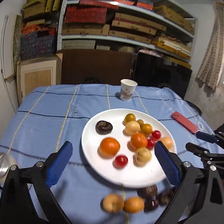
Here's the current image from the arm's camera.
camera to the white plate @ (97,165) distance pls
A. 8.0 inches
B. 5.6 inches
A
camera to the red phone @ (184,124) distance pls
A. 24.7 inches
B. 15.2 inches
B
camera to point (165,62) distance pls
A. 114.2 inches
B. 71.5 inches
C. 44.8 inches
C
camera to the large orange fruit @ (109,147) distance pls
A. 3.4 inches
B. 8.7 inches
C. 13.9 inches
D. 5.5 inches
B
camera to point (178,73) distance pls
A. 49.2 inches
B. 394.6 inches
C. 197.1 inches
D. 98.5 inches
A
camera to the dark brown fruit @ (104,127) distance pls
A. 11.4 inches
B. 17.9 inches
A
